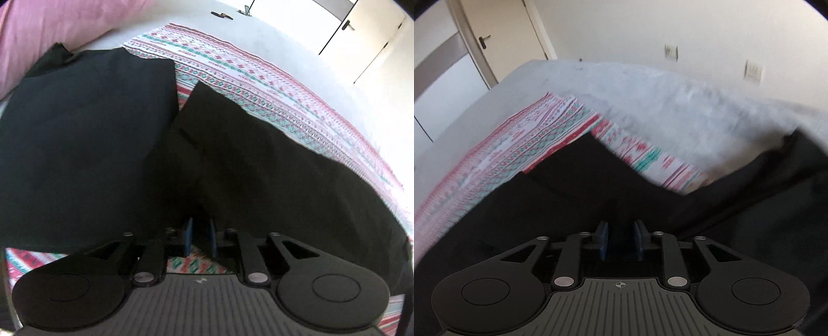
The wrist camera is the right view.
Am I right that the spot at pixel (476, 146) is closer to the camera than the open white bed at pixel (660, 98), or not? No
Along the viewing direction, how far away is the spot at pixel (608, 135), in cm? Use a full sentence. The spot at pixel (608, 135) lies at roughly 28.0 centimetres from the camera.
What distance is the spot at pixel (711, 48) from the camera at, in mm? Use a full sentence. From the lens, the spot at pixel (711, 48) is about 690 millimetres away.
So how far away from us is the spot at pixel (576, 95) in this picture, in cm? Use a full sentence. Measured from the camera, the spot at pixel (576, 95) is 40.6 centimetres away.
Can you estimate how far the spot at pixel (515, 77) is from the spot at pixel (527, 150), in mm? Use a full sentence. Taking depth into account, the spot at pixel (527, 150) and the spot at pixel (515, 77) are 881 millimetres apart.
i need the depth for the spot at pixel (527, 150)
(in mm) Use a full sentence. From where the picture was taken, the spot at pixel (527, 150) is about 339 millimetres away.
